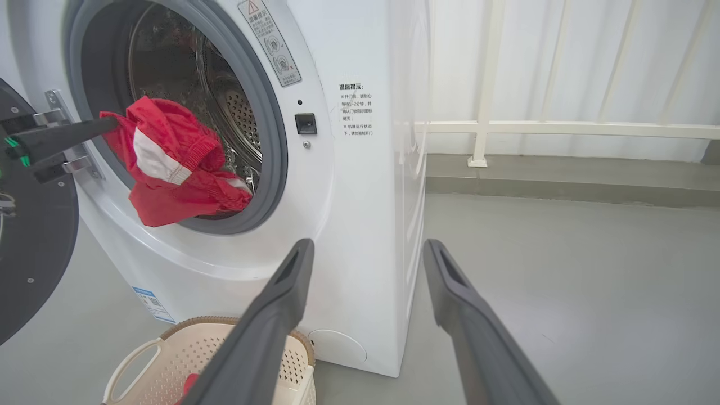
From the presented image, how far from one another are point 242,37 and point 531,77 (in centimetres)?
101.6

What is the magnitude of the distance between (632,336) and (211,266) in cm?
78.1

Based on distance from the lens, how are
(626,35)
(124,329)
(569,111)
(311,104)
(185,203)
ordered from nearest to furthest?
(311,104)
(185,203)
(124,329)
(626,35)
(569,111)

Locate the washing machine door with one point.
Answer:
(28, 253)

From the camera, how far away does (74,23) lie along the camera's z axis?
0.986ft

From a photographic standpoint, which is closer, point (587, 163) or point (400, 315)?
point (400, 315)

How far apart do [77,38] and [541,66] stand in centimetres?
115.8

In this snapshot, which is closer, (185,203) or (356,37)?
(356,37)

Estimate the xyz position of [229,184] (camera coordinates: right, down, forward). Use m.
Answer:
(-0.160, -0.018, 0.345)

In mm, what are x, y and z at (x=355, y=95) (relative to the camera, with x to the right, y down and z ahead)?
(-1, -90, 241)

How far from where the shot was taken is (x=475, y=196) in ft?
3.27

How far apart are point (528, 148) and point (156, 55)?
47.45 inches

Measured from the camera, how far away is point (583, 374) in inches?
17.65

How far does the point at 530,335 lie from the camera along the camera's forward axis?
1.713 ft

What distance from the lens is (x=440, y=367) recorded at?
0.49m

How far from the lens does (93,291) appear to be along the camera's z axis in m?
0.77

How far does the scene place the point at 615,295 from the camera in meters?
0.58

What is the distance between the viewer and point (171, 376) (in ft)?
1.47
